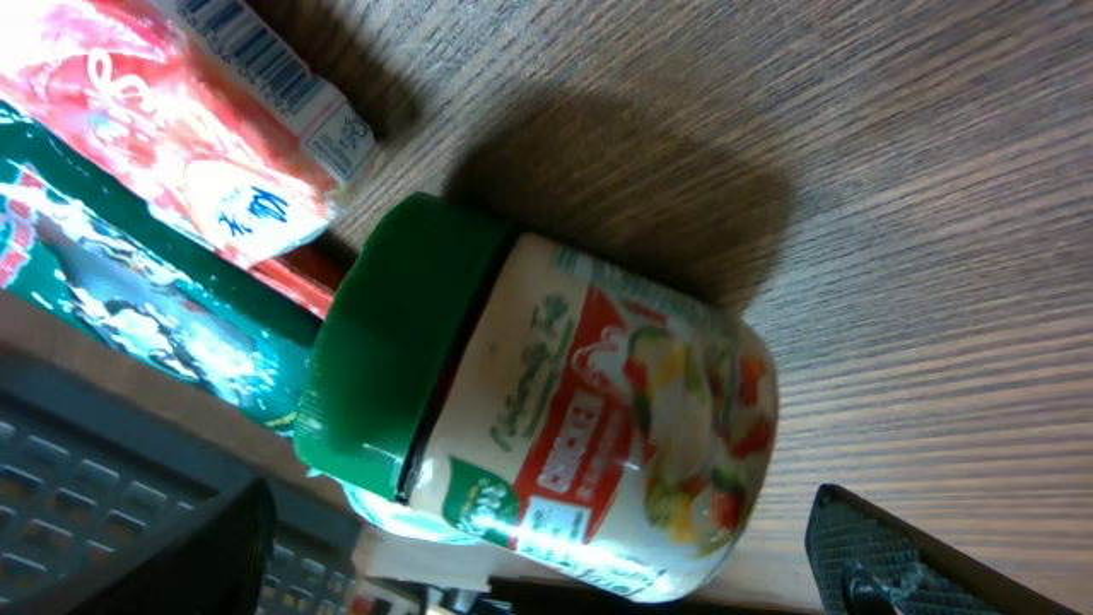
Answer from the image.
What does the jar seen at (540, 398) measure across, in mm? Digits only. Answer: 60
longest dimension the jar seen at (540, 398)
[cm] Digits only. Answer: 8.7
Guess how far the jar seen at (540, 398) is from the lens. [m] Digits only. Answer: 0.098
